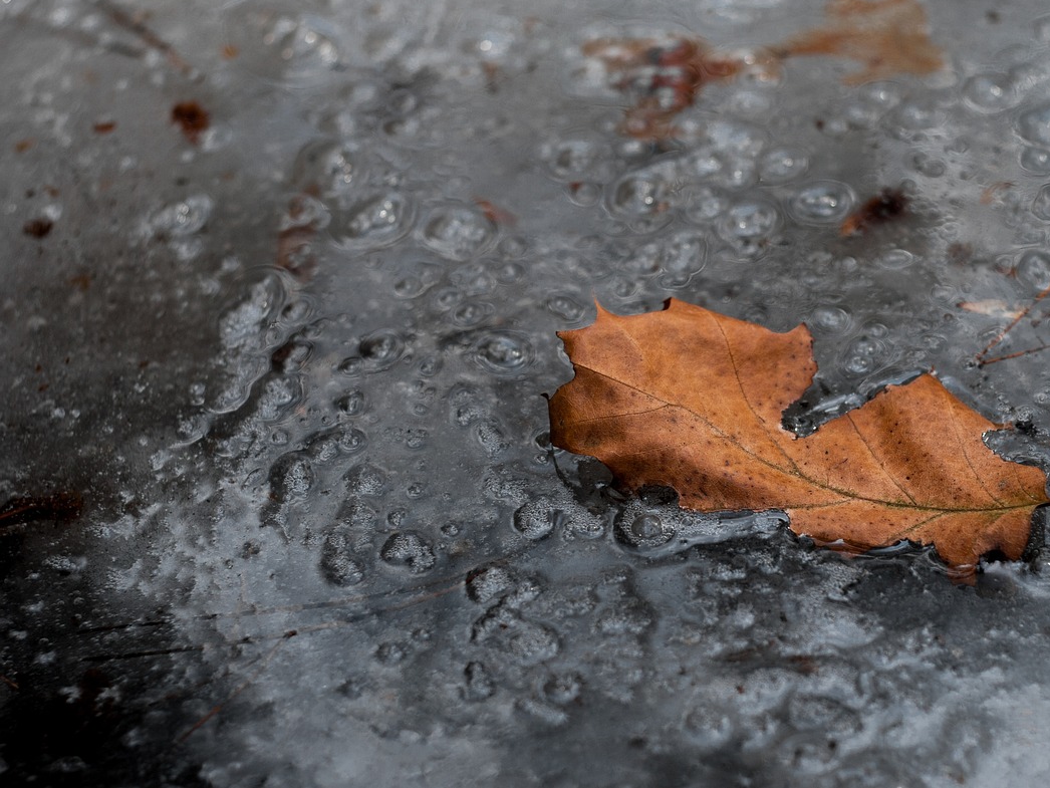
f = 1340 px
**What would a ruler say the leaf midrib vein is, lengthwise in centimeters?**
10.8cm end to end.

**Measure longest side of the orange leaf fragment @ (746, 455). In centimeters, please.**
About 10.8cm.

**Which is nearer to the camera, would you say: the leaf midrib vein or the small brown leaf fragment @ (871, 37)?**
Should be the leaf midrib vein.

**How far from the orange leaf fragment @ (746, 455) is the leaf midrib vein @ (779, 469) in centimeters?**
0.8cm or so.

